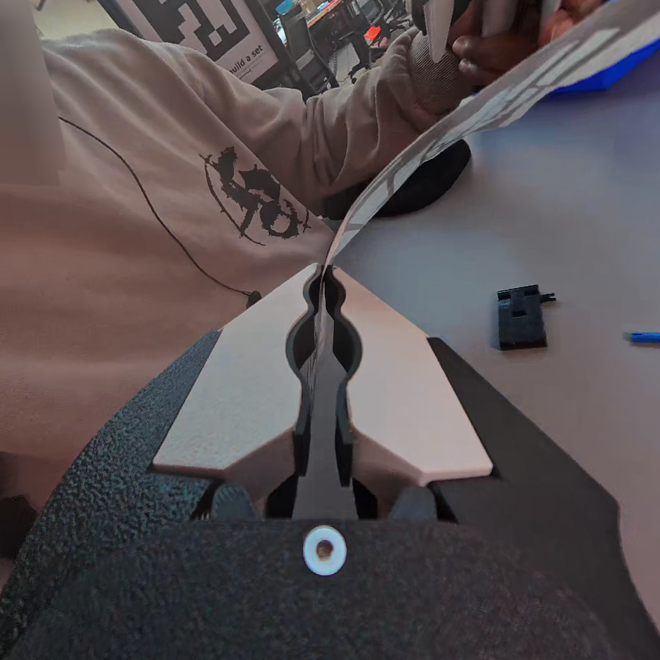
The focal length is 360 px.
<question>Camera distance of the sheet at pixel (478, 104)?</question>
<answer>It's 94 mm away.</answer>
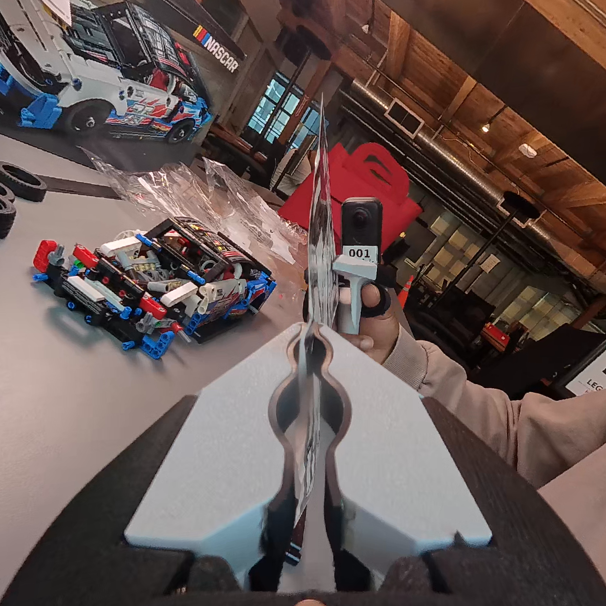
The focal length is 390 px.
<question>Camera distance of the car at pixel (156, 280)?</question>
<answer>It's 342 mm away.</answer>
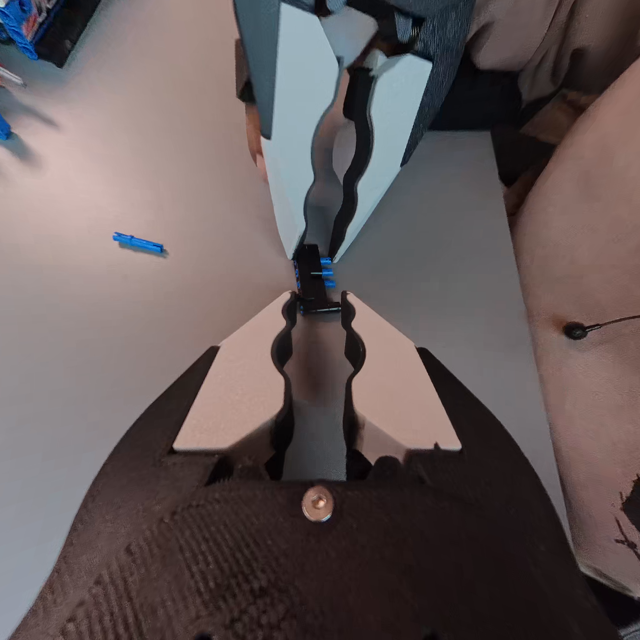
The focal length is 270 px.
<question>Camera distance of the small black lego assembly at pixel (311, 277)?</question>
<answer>It's 165 mm away.</answer>
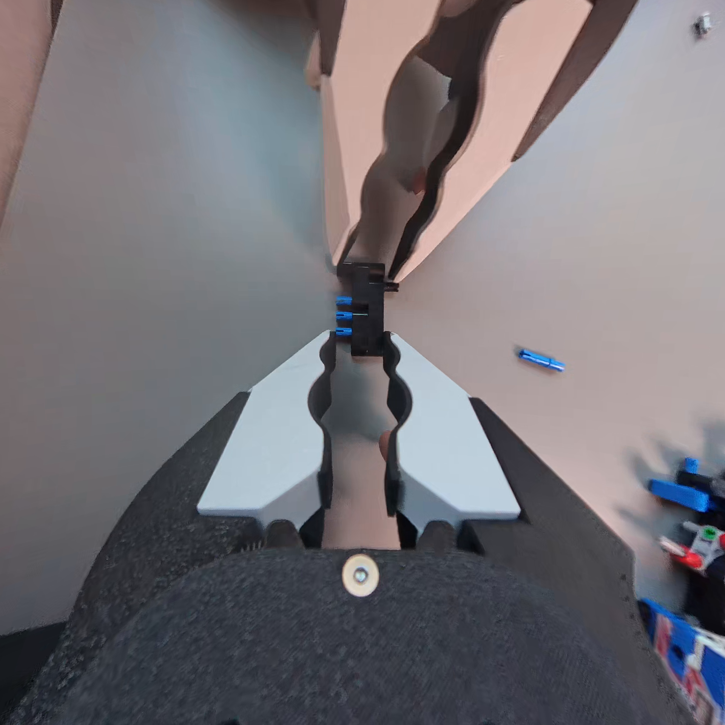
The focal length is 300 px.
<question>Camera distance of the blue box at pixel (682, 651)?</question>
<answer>It's 144 mm away.</answer>
